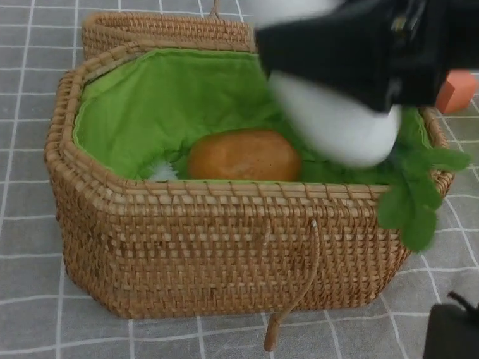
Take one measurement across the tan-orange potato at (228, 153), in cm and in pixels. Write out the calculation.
Physical size ≈ 8.6 cm
Edges: (190, 152), (298, 156)
Size in pixels = √((298 − 190)² + (156 − 152)²) = 108 px
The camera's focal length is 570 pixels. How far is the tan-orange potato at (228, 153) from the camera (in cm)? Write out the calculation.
Depth = focal length × physical size / size in pixels = 570 × 8.6 / 108 = 45.4 cm
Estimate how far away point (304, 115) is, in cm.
28.6
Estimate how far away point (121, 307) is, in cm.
39.0
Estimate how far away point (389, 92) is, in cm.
25.1
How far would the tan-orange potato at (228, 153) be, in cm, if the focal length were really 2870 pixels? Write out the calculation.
Depth = focal length × physical size / size in pixels = 2870 × 8.6 / 108 = 228.5 cm
